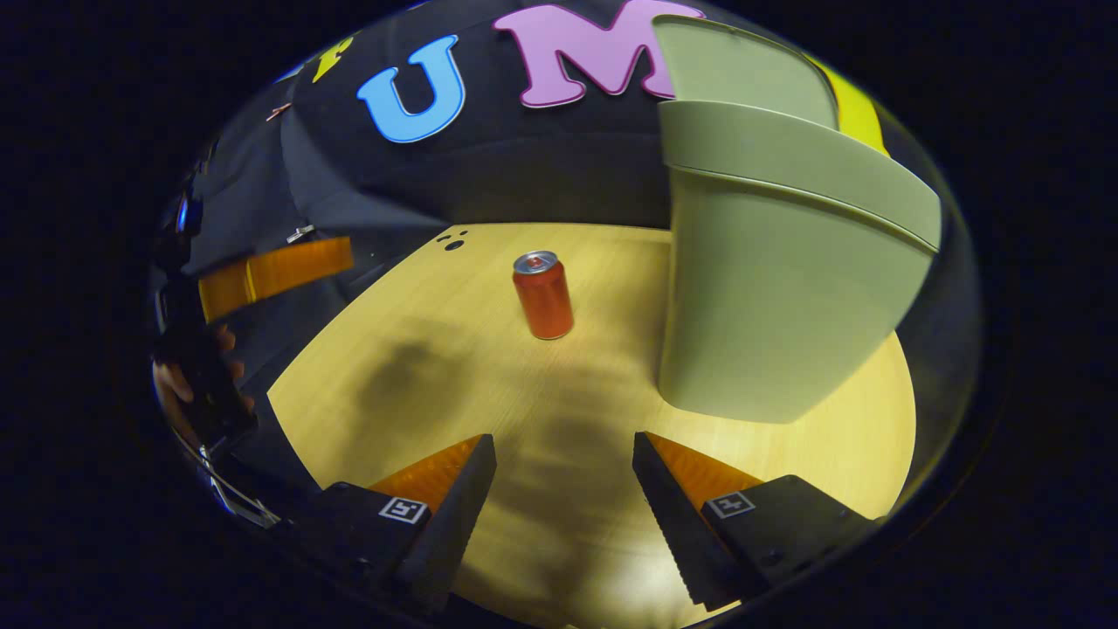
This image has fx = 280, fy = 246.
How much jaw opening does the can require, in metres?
The span of the can from edge to edge is 0.059 metres.

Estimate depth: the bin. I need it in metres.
The distance from the camera to the bin comes out to 0.118 metres.

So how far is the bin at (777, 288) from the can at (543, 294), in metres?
The distance separating the bin and the can is roughly 0.243 metres.

